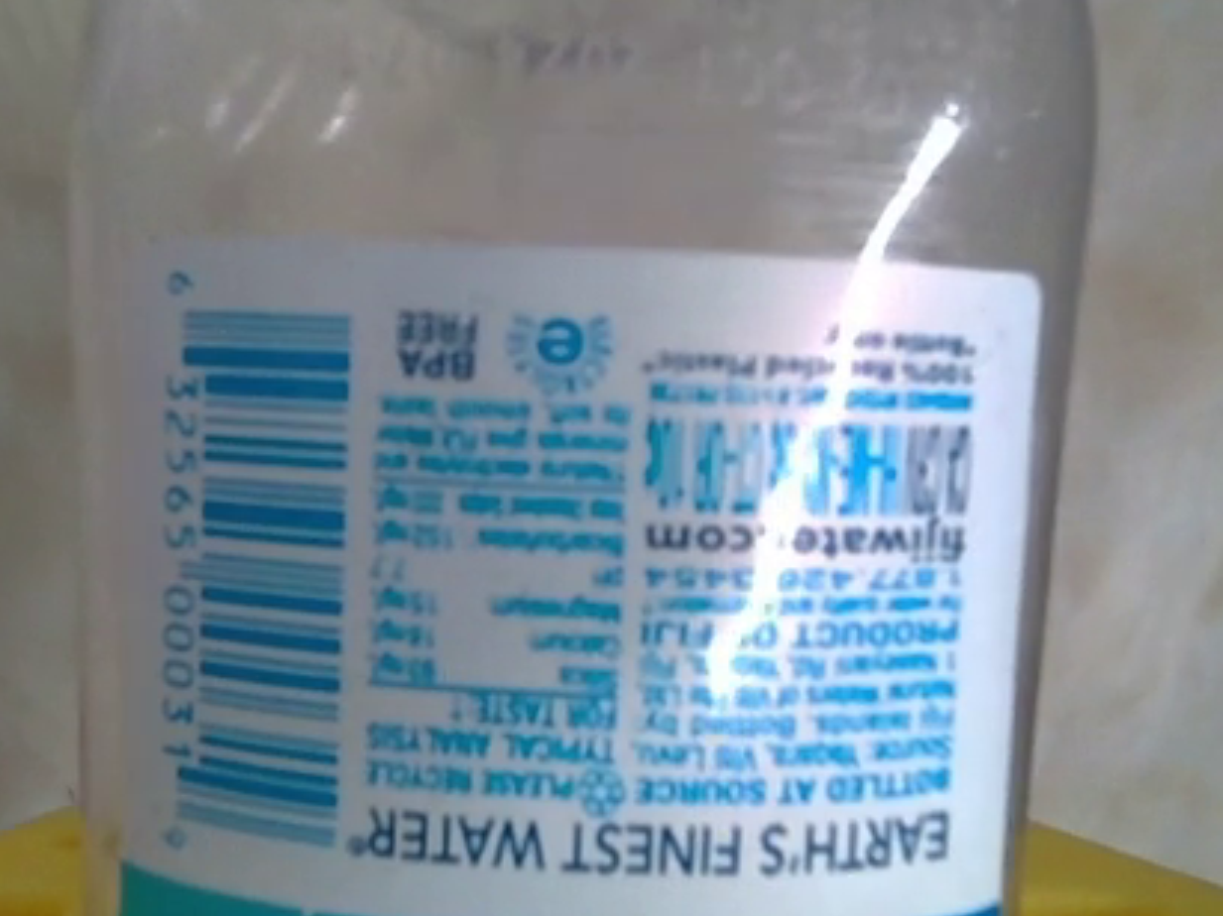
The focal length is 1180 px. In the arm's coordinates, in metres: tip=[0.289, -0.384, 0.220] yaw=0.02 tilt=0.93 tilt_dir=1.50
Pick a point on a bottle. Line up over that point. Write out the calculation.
Bottle: at (581, 194)
Spot straight below the gripper: (528, 838)
Gap right in the image: about -0.005 m (measured parallel to the ground, though from here the point appears right of the landing spot)
Gap up in the image: about 0.020 m
Image right, in the arm's axes = (cos(yaw), sin(yaw)) = (cos(0.02), sin(0.02)) = (1.000, 0.020)
Image up, in the arm's axes = (-sin(yaw), cos(yaw)) = (-0.020, 1.000)
Move = gap right * image right + gap up * image up = -0.005 * (1.000, 0.020) + 0.020 * (-0.020, 1.000) = (-0.005, 0.020) m
Goal = tip + move = (0.289, -0.384) + (-0.005, 0.020) = (0.284, -0.364) m
Distance to move = sqrt((-0.005)^2 + 0.020^2) = 0.021 m
Already lined up (within 0.02 m)? 0.021 >= 0.02, so no
